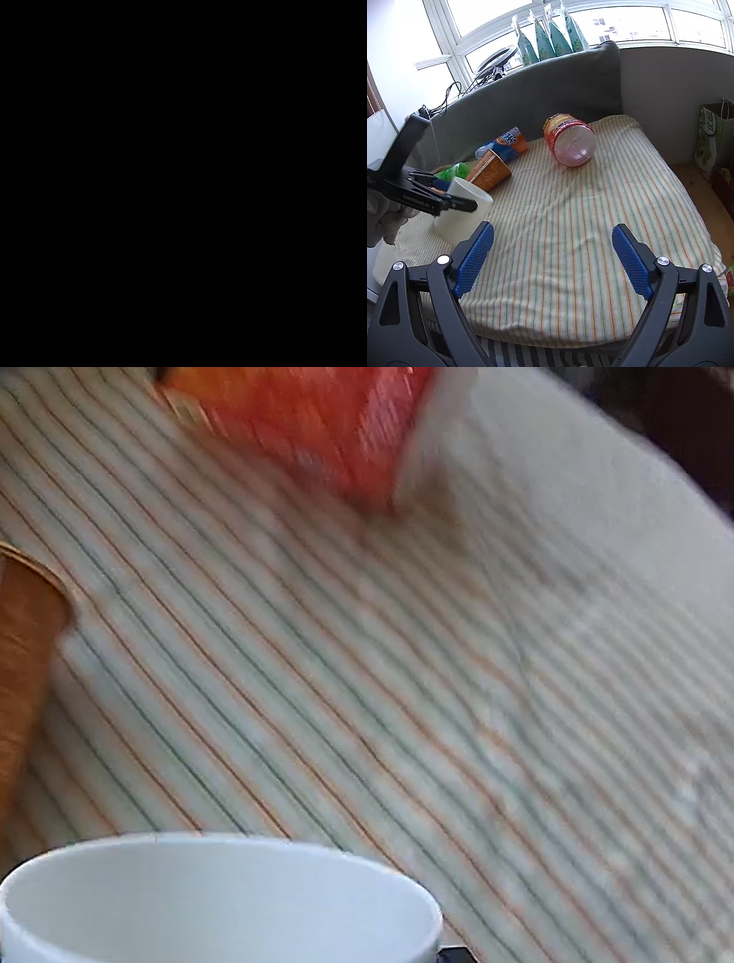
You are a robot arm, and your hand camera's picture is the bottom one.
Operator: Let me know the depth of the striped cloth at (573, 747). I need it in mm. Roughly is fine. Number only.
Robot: 229
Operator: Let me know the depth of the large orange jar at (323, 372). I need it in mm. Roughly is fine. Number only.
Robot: 204
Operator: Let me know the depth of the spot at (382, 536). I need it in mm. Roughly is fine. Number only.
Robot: 256
